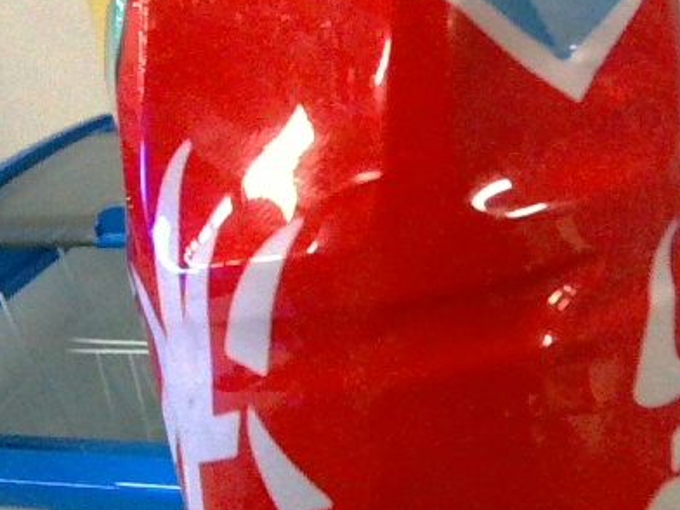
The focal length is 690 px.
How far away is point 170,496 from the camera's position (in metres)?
0.452

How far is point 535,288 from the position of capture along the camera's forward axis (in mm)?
60

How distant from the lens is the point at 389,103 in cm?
5.7

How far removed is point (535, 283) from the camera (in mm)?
60

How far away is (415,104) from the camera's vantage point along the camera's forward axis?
0.188 ft

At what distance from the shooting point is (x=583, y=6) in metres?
0.060

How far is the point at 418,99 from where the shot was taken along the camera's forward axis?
2.25 inches
